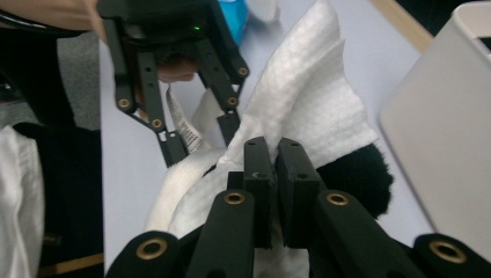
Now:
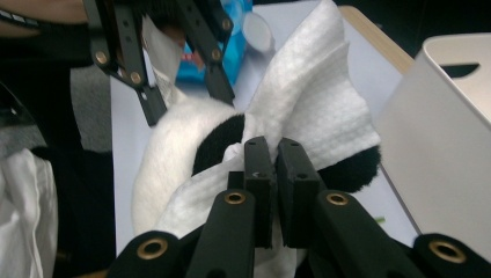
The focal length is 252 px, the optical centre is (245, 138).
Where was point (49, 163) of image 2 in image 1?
[33, 142]
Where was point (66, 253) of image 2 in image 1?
[55, 236]
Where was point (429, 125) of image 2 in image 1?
[453, 108]
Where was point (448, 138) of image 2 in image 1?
[476, 123]
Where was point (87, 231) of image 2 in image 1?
[76, 213]
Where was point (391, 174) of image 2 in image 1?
[403, 161]
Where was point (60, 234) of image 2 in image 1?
[47, 217]
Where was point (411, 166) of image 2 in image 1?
[427, 153]
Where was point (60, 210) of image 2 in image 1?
[47, 191]
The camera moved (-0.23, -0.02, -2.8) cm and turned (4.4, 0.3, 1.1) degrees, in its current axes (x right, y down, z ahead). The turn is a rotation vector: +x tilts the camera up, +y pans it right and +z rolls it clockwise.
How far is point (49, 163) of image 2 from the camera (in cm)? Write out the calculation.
In image 1: (33, 142)
Lens distortion: small
With the camera's turn undone = (33, 142) rotated by (-4.4, -0.3, -1.1) degrees = (30, 166)
Shift in x = 30 - 49 = -19 px
Pixels from centre = 30 - 245 = -215 px
Depth = (focal length · move right - pixels from centre · move ahead) / shift = (252 · (-0.23) - (-215) · (-2.8)) / (-19) = (-57.96 - 602) / (-19) = -659.96 / (-19) = 34.7 cm
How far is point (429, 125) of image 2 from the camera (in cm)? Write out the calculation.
In image 1: (453, 108)
Lens distortion: small
With the camera's turn undone = (453, 108) rotated by (-4.4, -0.3, -1.1) degrees = (449, 124)
Shift in x = 449 - 429 = 20 px
Pixels from centre = 449 - 245 = 204 px
Depth = (focal length · move right - pixels from centre · move ahead) / shift = (252 · (-0.23) - 204 · (-2.8)) / 20 = (-57.96 - (-571.2)) / 20 = 513.24 / 20 = 25.7 cm
